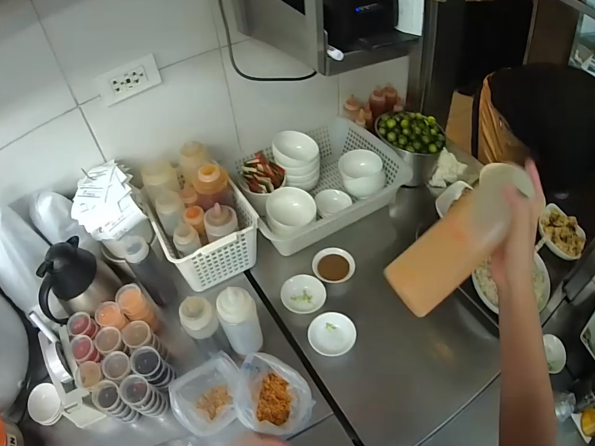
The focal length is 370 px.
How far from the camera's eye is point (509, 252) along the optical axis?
36.2cm

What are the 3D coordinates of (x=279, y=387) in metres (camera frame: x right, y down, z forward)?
(-0.023, 0.276, 0.575)

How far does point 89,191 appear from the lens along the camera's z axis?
2.046 feet

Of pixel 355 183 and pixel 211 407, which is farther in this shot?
pixel 355 183

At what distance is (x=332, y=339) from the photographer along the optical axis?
2.137ft

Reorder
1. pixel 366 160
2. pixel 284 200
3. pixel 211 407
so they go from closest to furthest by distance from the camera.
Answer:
pixel 211 407, pixel 284 200, pixel 366 160

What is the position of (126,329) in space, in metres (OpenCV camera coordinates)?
(-0.290, 0.182, 0.559)

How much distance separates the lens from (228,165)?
2.829ft

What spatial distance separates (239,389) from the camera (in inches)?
21.02

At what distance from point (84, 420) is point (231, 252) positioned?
44.4 centimetres

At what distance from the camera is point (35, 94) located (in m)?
0.506

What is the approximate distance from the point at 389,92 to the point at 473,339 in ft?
2.287

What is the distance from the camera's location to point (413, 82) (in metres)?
0.909

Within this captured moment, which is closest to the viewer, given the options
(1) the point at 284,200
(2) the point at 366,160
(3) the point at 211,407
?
(3) the point at 211,407

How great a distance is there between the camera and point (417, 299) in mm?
388

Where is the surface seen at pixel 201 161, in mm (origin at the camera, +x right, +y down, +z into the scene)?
(-192, -127, 716)

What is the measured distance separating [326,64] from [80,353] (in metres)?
0.634

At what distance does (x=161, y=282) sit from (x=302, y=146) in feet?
1.466

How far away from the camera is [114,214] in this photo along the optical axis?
2.019 ft

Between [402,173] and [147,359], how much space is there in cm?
69.8

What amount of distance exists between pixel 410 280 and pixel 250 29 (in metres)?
0.535
